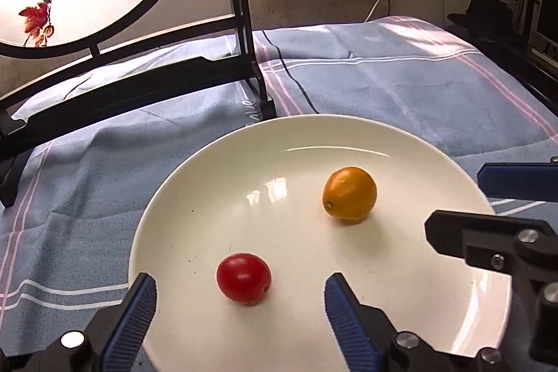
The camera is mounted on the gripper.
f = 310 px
I'd like to know the width of the red tomato.
Roughly 3.3 centimetres.
The red tomato or the orange-yellow fruit: which one is nearer the camera?
The red tomato.
Distance from the red tomato at pixel (243, 286) to the white plate at pixel (420, 323)?
Roughly 11.4 centimetres.
